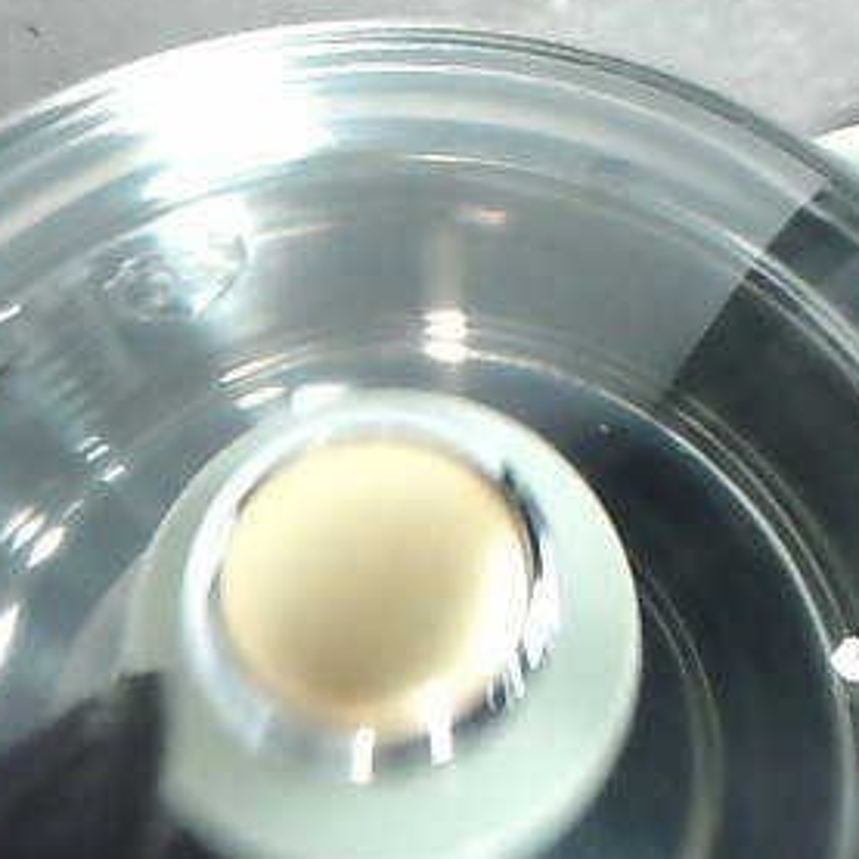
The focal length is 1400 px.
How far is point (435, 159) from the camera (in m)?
0.274
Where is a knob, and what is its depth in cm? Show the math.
Position in the image: (376, 587)
Endpoints: (247, 507), (515, 668)
Size in the image = sqrt((515 - 247)^2 + (668 - 507)^2) = 313 px
True size: about 4.0 cm
Distance from the camera = focal length * true size / size in the image = 1400 * 4.0 / 313 = 17.9 cm
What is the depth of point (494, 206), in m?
0.278
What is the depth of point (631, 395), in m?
0.293
